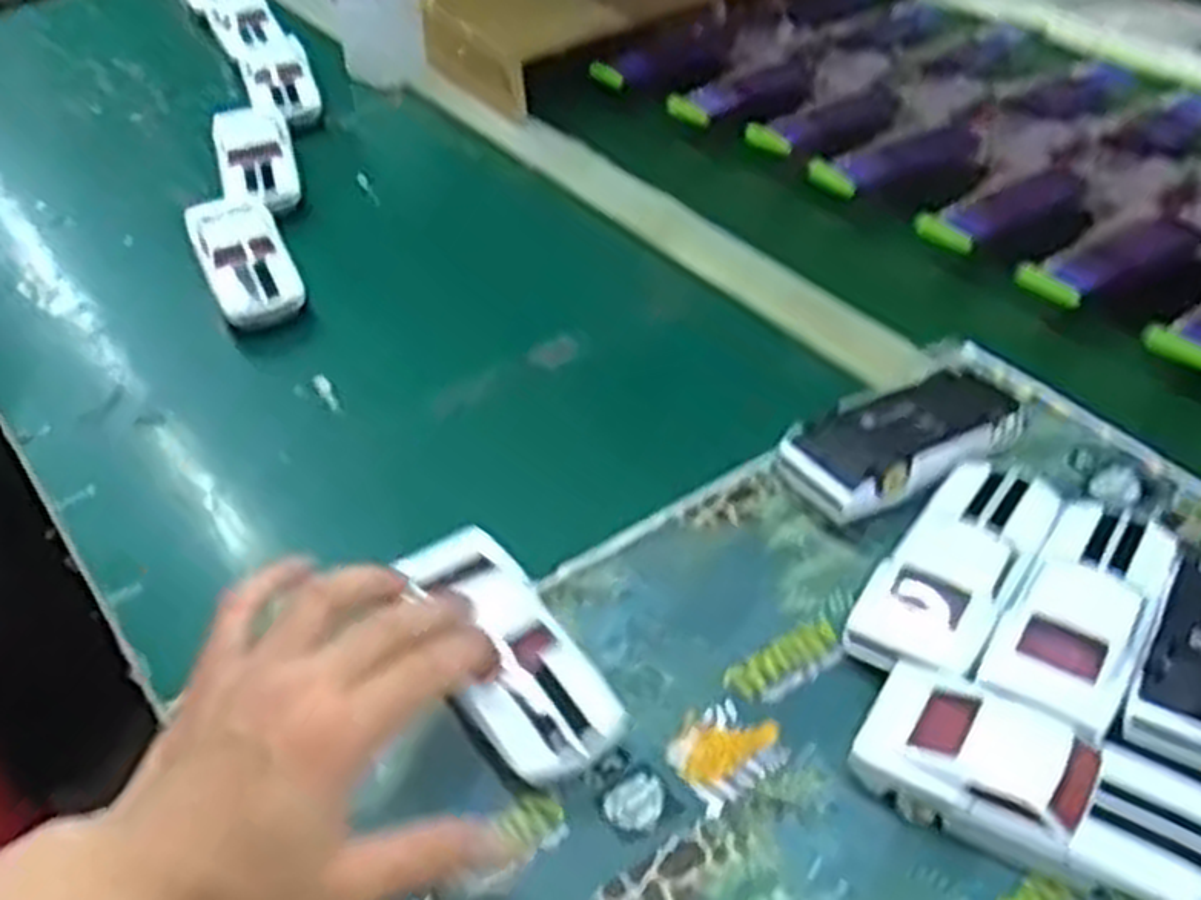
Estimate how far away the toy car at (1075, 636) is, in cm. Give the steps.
Edges: (1133, 518), (1037, 709)
True size ≈ 9.1 cm
Size in pixels = √((1133 - 1037)² + (709 - 518)²) = 214 px
Focal length ≈ 1200 px
Depth = focal length · true size / size in pixels = 1200 · 9.1 / 214 = 51.0 cm
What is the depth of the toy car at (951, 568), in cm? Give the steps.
Edges: (1008, 469), (888, 670)
True size ≈ 10.4 cm
Size in pixels = √((1008 - 888)² + (670 - 469)²) = 234 px
Depth = focal length · true size / size in pixels = 1200 · 10.4 / 234 = 53.3 cm
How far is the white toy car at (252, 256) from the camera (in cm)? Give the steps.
Edges: (213, 199), (273, 326)
True size ≈ 8.9 cm
Size in pixels = √((273 - 213)² + (326 - 199)²) = 140 px
Depth = focal length · true size / size in pixels = 1200 · 8.9 / 140 = 76.3 cm
